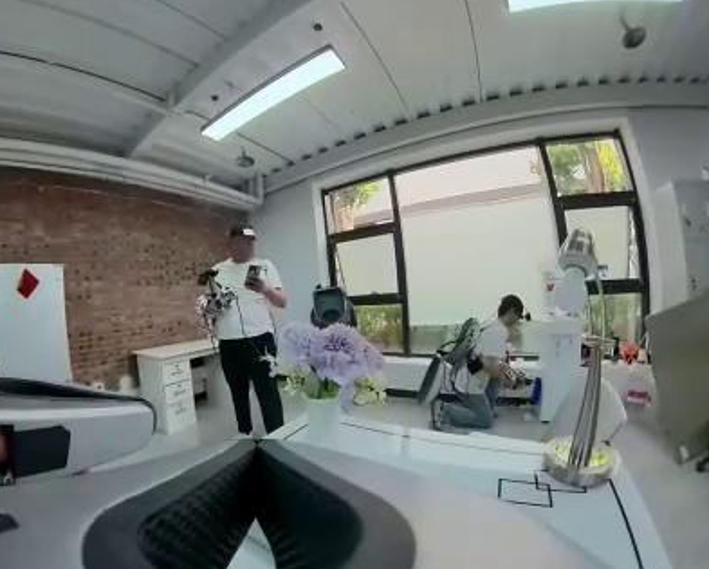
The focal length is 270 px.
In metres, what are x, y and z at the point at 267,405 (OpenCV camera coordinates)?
(-0.546, 0.815, 1.650)

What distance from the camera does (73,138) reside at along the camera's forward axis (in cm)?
149.8

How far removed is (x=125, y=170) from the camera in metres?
1.835

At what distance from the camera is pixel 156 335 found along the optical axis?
225.5 centimetres

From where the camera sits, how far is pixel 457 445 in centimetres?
58.1

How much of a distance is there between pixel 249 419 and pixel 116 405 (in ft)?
6.727

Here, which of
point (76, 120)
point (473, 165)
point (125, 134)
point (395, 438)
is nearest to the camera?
point (395, 438)

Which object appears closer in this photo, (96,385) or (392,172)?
(96,385)

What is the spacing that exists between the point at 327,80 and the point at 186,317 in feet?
8.911

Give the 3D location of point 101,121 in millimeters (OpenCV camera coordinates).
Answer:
(-2025, -1527, 1523)

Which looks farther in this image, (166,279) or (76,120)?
(166,279)

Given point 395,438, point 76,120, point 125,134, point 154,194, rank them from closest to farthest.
1. point 395,438
2. point 76,120
3. point 125,134
4. point 154,194

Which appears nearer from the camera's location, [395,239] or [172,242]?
[172,242]

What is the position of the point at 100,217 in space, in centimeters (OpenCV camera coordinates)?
(-229.6, -71.4, 179.9)

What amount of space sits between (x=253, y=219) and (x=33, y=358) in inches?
125.02

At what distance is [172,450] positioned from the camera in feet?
5.063

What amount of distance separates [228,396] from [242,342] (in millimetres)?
1352

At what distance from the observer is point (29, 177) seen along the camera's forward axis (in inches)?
46.57

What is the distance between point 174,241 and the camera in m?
2.551

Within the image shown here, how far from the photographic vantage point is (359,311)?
3407mm

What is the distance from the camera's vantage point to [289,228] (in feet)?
11.366

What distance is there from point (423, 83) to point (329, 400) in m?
2.725

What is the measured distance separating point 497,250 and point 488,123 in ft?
4.014
